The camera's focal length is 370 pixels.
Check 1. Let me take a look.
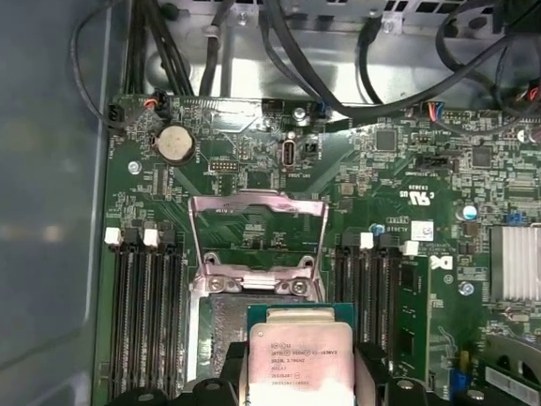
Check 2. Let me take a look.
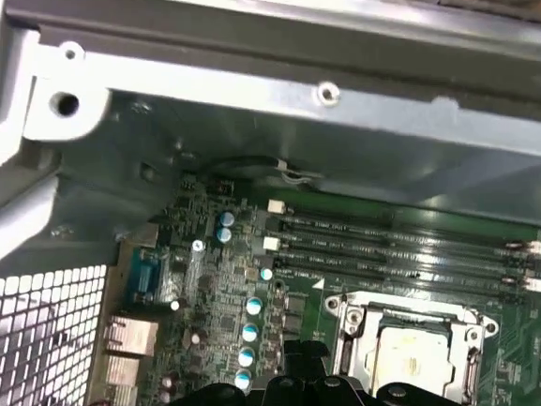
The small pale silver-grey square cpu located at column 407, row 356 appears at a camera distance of 20.2 cm.
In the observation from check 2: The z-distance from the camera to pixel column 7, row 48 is 7.4 cm.
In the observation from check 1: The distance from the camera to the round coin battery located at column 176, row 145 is 21.4 cm.
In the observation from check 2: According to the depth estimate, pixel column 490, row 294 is 21.1 cm from the camera.
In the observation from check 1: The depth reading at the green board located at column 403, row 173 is 21.8 cm.
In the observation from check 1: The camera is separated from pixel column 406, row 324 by 19.2 cm.
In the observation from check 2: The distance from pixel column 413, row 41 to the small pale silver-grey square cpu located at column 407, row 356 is 18.2 cm.
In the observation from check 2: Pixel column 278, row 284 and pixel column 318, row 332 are 3.6 cm apart.
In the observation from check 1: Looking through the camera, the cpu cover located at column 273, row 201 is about 21.3 cm away.
